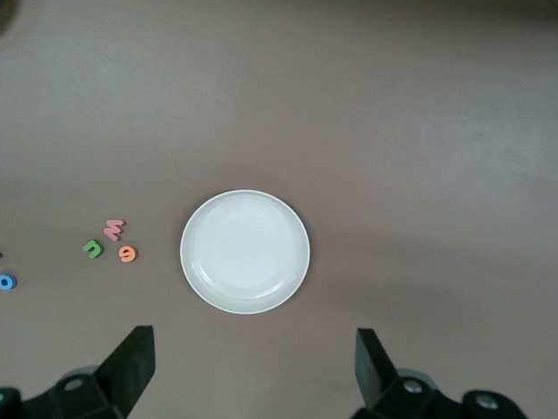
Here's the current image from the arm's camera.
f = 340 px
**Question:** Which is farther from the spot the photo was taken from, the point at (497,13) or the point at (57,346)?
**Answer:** point at (57,346)

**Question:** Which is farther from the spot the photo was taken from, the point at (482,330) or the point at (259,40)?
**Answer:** point at (482,330)

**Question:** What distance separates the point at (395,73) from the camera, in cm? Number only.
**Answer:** 51.1

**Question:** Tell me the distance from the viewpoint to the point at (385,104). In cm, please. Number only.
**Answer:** 51.9

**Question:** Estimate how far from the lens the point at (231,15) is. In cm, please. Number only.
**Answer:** 49.5

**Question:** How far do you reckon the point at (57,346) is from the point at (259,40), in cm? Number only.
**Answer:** 59.9

